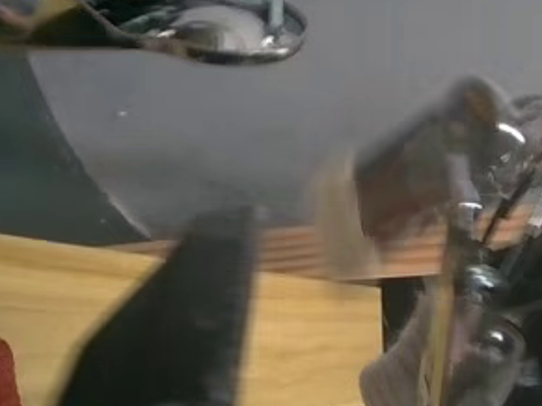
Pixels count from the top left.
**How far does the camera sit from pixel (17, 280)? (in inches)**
In camera coordinates, pixel (17, 280) has a depth of 12.9 inches.

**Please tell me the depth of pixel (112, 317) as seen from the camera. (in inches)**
Relative to the camera, pixel (112, 317) sits at a depth of 2.9 inches.

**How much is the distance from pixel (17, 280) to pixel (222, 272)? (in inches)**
Pixel (222, 272) lies at a distance from pixel (17, 280) of about 10.6 inches.

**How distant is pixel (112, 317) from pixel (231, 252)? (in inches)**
The distance of pixel (231, 252) from pixel (112, 317) is about 0.6 inches.

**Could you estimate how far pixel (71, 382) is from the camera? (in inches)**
Relative to the camera, pixel (71, 382) sits at a depth of 2.7 inches.

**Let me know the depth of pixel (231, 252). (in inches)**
The distance between the lens and pixel (231, 252) is 3.3 inches.

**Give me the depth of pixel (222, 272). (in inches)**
Measured from the camera, pixel (222, 272) is 3.2 inches away.

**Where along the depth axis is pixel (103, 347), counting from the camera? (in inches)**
Along the camera's viewing axis, pixel (103, 347) is 2.8 inches out.

